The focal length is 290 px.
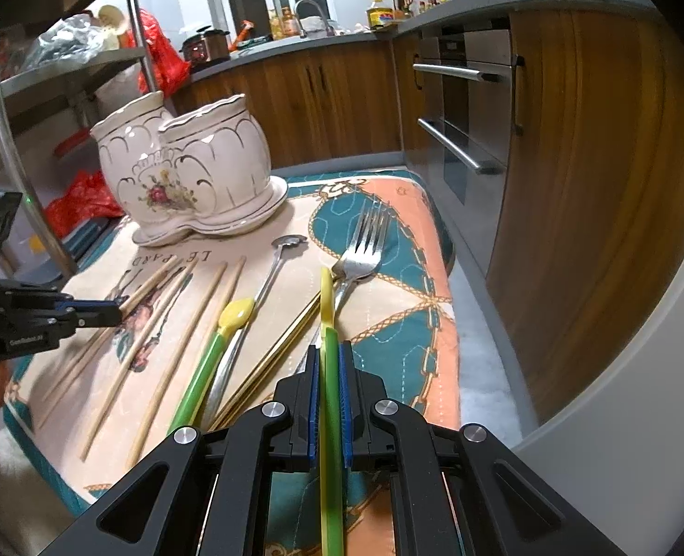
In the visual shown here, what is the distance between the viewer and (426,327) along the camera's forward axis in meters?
0.147

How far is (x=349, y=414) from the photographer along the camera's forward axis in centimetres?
7.7

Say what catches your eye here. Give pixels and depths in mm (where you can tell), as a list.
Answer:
- metal rack (5, 129)
- metal spoon (266, 283): 190 mm
- yellow-green plastic spoon (328, 329): 134 mm
- oven (465, 115): 593 mm
- fork (363, 250): 196 mm

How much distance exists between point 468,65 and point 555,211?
1.342 ft

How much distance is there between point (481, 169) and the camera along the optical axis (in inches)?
21.13

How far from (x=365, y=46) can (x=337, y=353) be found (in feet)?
4.953

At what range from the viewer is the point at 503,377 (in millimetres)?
585

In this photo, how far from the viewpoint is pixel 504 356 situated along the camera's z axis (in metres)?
0.589

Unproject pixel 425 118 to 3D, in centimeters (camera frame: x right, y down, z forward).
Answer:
(31.7, -59.7, 92.5)

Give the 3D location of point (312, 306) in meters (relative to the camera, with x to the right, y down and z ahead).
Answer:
(-0.017, 0.017, 0.165)

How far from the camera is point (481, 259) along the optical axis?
691 mm

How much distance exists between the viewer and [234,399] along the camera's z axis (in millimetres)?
127

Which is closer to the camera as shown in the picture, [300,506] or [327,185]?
[300,506]

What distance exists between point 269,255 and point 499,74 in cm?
53.9

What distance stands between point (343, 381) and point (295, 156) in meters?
1.573

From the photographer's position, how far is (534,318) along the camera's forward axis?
44.9 cm

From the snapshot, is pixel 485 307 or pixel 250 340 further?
pixel 485 307
